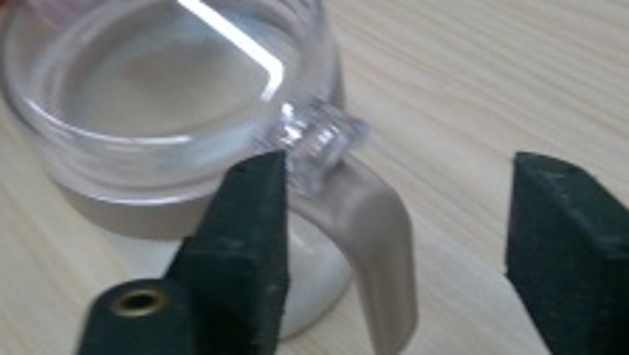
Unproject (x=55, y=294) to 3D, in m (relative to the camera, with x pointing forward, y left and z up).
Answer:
(0.227, 0.093, -0.042)

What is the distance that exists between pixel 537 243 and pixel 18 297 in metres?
0.20

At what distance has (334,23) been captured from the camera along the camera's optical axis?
0.968 ft

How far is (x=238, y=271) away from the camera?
7.0 cm

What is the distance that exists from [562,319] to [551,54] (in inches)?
8.42

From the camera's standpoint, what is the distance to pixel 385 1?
300 mm

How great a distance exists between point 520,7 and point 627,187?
10.8 cm

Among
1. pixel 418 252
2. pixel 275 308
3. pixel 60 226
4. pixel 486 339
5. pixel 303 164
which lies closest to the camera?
pixel 275 308

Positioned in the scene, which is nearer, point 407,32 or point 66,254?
point 66,254

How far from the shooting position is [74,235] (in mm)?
241

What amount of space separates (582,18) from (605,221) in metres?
0.24

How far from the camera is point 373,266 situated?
12.5 centimetres

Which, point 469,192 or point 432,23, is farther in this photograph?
point 432,23

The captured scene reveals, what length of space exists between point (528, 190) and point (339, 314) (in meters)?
0.13

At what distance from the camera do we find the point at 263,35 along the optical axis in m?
0.17

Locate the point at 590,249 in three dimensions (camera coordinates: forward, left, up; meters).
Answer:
(0.072, -0.033, -0.009)

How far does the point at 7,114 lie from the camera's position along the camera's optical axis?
285mm

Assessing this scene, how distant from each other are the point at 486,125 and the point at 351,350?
4.28 inches

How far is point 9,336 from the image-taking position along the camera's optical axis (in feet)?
0.72

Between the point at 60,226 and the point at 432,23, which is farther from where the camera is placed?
the point at 432,23

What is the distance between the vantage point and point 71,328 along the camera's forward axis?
0.719ft

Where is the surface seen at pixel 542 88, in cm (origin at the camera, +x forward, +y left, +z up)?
(25.7, -9.8, 3.8)

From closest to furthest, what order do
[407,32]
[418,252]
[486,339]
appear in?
[486,339], [418,252], [407,32]
